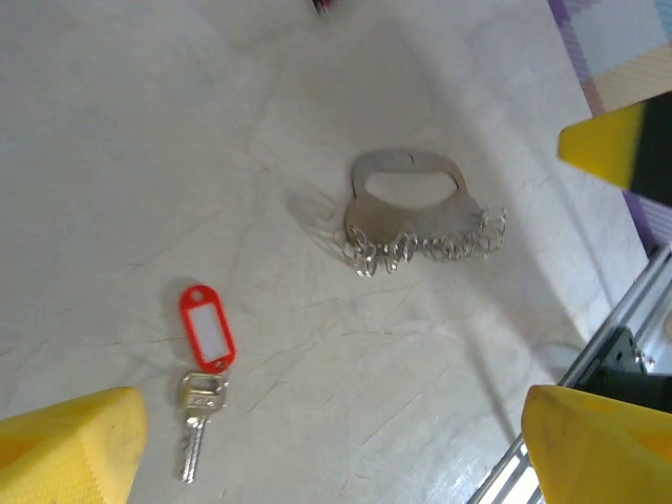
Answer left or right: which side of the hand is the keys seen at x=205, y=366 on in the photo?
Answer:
left
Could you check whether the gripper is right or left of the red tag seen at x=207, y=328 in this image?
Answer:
right
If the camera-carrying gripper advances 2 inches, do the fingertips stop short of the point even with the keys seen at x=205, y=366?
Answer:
yes
